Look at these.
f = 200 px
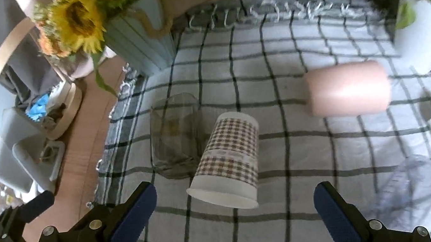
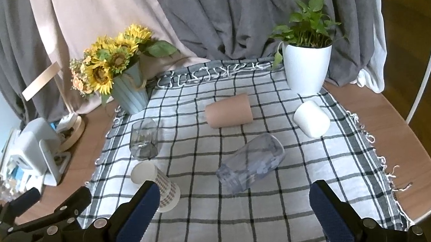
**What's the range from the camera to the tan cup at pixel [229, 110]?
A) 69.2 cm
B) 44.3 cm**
B

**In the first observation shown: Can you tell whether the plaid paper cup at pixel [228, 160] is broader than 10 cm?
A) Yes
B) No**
B

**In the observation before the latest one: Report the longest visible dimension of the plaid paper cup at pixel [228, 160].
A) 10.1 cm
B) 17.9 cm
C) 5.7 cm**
A

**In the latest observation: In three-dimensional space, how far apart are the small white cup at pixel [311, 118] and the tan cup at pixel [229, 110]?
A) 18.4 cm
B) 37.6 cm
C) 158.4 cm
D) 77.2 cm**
A

